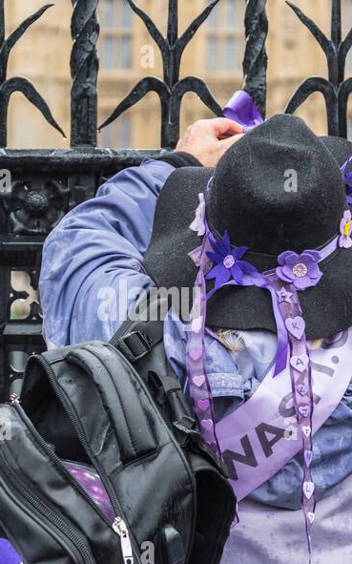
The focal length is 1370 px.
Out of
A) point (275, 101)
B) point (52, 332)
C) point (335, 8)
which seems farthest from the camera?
point (275, 101)

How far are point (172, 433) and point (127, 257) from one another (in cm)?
48

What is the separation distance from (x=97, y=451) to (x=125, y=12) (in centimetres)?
5850

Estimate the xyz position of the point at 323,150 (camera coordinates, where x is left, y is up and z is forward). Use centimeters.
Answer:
(-26, 23, 247)

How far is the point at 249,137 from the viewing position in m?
2.45

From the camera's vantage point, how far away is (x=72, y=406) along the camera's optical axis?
2244 millimetres

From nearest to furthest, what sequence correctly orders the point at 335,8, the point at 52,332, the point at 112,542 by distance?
the point at 112,542 < the point at 52,332 < the point at 335,8

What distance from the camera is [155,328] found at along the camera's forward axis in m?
2.46

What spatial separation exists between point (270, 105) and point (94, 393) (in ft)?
168

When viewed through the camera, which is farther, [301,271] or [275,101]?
[275,101]

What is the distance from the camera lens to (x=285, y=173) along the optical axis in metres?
2.42

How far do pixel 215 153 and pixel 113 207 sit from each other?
254 millimetres

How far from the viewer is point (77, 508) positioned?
2.16m

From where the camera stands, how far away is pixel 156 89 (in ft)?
11.2

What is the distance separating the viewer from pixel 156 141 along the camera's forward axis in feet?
163

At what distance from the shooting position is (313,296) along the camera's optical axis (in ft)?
8.05

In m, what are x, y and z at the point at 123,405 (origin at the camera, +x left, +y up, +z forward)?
(0.09, -0.20, 2.25)

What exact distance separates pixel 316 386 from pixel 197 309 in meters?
0.25

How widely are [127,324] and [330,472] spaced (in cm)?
45

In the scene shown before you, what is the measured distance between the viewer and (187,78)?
348cm

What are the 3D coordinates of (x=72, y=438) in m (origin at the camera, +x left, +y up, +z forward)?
(0.18, -0.27, 2.35)

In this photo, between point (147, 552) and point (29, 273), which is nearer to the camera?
point (147, 552)
